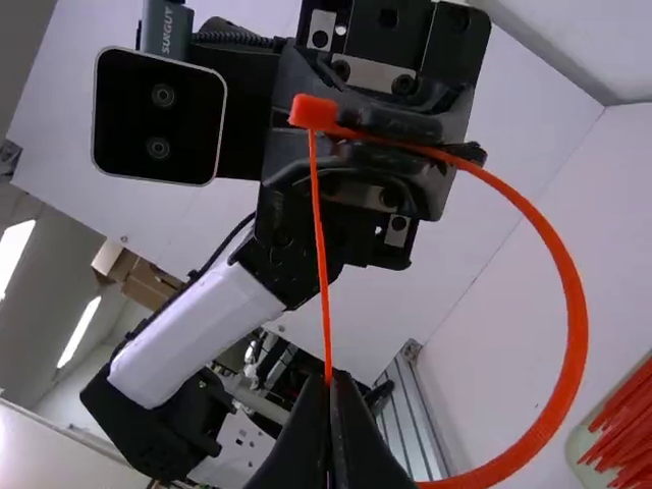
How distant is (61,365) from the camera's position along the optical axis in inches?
168.08

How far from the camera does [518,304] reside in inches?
27.39

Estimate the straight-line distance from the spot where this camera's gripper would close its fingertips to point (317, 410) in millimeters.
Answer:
22

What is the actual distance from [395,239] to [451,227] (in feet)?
2.324

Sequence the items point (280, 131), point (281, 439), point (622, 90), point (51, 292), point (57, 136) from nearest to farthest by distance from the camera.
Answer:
1. point (281, 439)
2. point (280, 131)
3. point (622, 90)
4. point (57, 136)
5. point (51, 292)

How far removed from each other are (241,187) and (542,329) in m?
0.598

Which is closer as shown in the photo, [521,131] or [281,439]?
[281,439]

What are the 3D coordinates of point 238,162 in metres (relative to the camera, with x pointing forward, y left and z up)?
(0.168, 0.037, 0.037)

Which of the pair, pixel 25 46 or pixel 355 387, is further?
pixel 25 46

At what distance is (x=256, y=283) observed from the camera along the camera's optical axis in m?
0.267

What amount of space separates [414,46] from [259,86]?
6.2cm

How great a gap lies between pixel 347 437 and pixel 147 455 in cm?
36.4

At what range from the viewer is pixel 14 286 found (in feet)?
9.851

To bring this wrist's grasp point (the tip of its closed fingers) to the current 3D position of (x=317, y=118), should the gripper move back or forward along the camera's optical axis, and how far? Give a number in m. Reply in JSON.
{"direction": "back", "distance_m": 0.023}

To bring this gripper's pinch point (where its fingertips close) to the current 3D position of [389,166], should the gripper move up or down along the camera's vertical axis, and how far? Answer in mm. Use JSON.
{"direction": "up", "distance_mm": 50}

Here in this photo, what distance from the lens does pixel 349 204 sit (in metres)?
0.146

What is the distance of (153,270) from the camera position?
9.220ft

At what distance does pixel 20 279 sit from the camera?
119.20 inches

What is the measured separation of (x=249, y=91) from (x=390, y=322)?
2.586 ft

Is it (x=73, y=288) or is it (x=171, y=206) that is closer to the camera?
(x=171, y=206)

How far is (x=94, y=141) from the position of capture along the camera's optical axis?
131 mm

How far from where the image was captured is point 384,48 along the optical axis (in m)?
0.139

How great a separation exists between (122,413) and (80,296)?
14.216ft

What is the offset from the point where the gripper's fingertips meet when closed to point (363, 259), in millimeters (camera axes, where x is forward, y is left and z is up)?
(78, -15, 30)

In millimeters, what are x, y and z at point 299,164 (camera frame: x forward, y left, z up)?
(111, 8, 23)

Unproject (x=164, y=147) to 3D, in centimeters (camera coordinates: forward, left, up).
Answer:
(14.0, 5.7, 3.6)

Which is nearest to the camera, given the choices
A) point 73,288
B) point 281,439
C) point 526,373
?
point 281,439
